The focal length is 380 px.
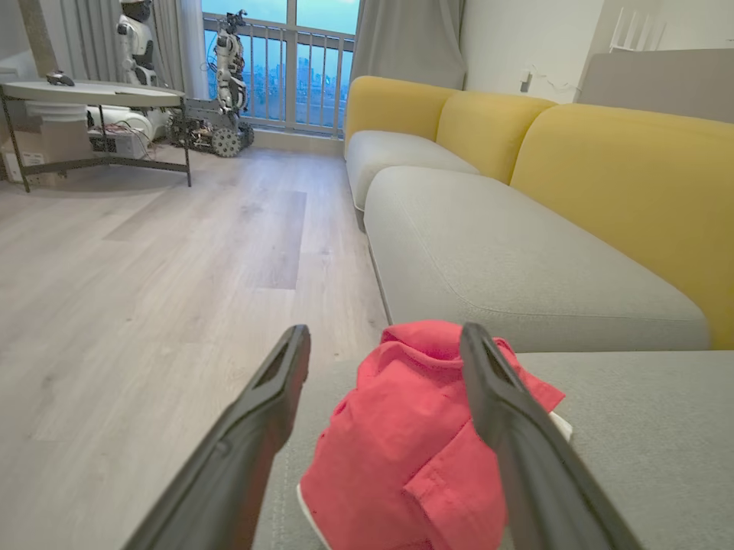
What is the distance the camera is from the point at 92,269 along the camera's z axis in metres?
1.27

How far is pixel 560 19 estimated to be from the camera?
1846 millimetres

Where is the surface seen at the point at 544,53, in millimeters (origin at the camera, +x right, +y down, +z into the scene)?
(931, -1161, 1963)

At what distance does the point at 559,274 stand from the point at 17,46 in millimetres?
3258

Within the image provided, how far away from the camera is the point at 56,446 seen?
0.70 m

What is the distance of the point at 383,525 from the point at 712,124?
1131 mm

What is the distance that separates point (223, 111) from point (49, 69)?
1022 mm

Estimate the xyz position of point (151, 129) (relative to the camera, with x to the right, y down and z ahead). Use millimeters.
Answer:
(-1561, -1058, 2832)

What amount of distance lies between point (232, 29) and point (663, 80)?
9.187 feet

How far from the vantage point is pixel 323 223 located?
189.7cm

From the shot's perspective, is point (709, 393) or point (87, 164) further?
point (87, 164)

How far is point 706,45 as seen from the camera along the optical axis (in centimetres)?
135.6

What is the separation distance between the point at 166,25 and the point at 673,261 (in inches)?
142.00

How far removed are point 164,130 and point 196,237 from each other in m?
2.02

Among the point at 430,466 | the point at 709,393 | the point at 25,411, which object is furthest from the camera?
the point at 25,411

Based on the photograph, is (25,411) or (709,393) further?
(25,411)

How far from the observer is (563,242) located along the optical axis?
34.99 inches

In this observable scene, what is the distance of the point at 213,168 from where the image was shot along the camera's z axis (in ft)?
8.46

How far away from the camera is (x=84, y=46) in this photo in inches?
109.49

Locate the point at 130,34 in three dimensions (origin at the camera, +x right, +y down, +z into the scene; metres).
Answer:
(-1.618, -1.647, 2.640)

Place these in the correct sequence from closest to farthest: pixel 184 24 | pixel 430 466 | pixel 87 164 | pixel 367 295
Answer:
1. pixel 430 466
2. pixel 367 295
3. pixel 87 164
4. pixel 184 24

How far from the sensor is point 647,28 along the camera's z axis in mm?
1569

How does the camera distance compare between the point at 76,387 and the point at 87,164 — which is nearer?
the point at 76,387
